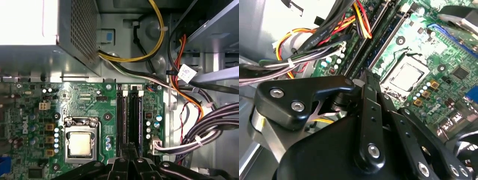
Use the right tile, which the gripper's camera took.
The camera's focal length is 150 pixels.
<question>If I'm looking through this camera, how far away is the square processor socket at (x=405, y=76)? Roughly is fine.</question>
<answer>21 cm.</answer>
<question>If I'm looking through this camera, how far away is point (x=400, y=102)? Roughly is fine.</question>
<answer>24 cm.</answer>
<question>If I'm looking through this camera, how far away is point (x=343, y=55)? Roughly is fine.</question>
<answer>19 cm.</answer>
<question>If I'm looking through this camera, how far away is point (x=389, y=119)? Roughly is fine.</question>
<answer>10 cm.</answer>
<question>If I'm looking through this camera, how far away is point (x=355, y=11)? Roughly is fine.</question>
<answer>12 cm.</answer>
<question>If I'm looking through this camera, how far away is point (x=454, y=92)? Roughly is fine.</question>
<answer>23 cm.</answer>
